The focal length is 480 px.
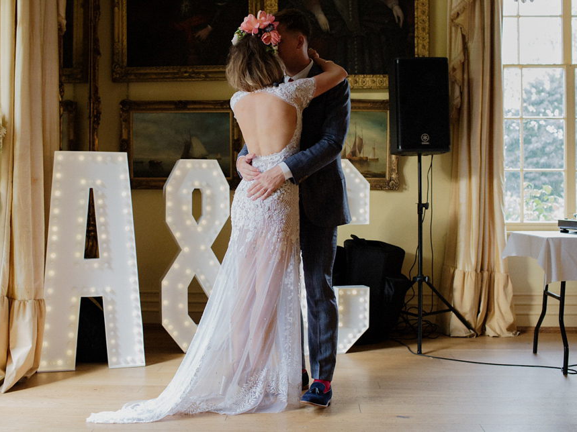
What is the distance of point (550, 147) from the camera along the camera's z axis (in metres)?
3.75

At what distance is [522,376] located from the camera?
2456 mm

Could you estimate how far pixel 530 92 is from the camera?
3772 mm

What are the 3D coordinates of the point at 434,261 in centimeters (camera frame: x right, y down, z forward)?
(114, 35, 373)

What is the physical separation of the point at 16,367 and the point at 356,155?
2.55 metres

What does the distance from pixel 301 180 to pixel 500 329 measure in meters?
2.23

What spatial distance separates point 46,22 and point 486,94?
288 cm

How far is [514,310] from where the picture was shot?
3452 millimetres

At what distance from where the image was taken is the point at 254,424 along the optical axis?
184cm

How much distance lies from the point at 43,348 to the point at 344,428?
170cm

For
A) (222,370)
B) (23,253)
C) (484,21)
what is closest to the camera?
(222,370)

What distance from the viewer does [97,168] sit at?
274 centimetres

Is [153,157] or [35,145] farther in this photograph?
[153,157]

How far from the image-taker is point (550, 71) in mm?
3761

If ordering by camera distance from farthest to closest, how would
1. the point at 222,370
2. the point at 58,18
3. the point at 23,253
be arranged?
the point at 58,18, the point at 23,253, the point at 222,370

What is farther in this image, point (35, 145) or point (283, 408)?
point (35, 145)

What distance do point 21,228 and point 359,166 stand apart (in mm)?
2292

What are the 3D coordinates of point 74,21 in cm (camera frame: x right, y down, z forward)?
(-160, -147, 365)

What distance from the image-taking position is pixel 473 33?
11.5 ft

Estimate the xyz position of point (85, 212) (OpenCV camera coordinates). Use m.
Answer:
(-1.12, -0.02, 2.69)

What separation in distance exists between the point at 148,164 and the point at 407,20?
2.25 metres

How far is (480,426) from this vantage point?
1820 millimetres

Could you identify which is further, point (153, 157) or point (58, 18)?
point (153, 157)
